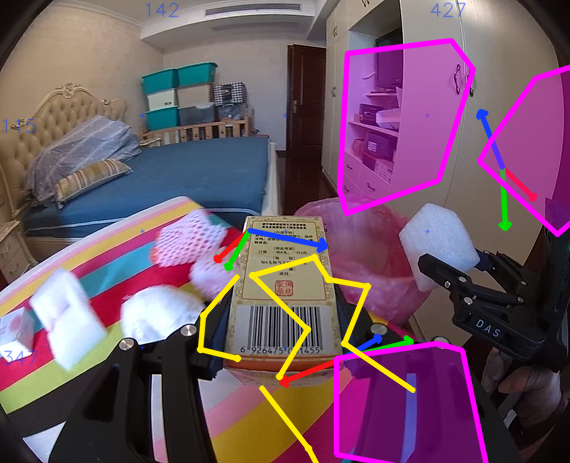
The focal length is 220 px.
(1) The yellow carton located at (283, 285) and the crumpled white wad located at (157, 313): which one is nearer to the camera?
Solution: the yellow carton
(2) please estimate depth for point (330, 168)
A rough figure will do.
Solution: about 2496mm
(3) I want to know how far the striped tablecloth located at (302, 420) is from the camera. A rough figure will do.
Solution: about 129mm
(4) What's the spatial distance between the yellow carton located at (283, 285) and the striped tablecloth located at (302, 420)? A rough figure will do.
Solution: about 129mm
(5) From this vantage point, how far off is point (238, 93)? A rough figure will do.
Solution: about 2606mm
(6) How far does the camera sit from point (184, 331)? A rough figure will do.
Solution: about 73mm
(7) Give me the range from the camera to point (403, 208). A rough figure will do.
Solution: about 1009mm
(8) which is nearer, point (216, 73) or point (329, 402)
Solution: point (329, 402)
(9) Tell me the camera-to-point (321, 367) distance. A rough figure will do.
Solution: about 77mm
